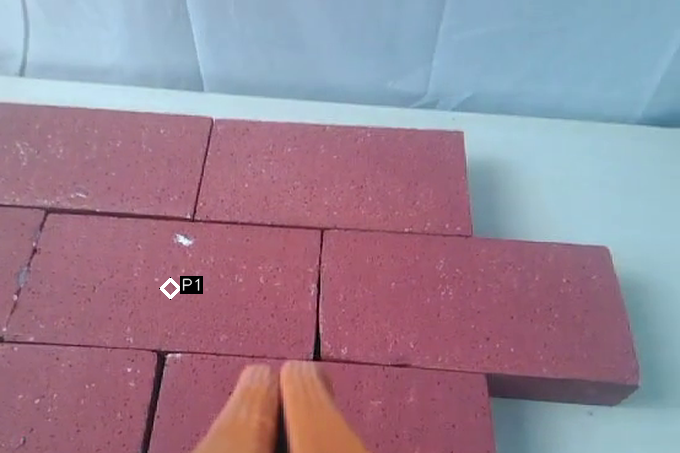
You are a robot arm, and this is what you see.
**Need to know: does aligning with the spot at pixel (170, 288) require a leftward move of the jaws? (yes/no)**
yes

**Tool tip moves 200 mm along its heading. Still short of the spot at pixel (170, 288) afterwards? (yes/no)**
yes

